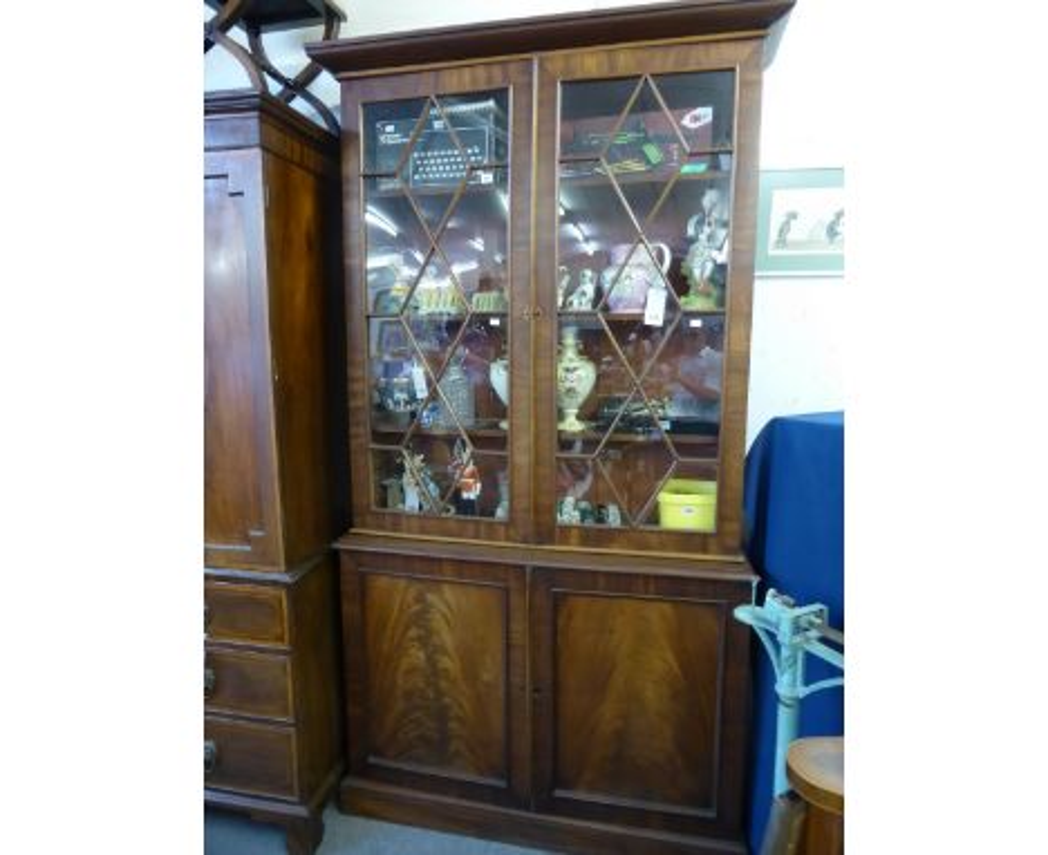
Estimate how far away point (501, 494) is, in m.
1.415
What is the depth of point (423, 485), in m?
1.486
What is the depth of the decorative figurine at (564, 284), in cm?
132.7
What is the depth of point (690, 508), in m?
1.320
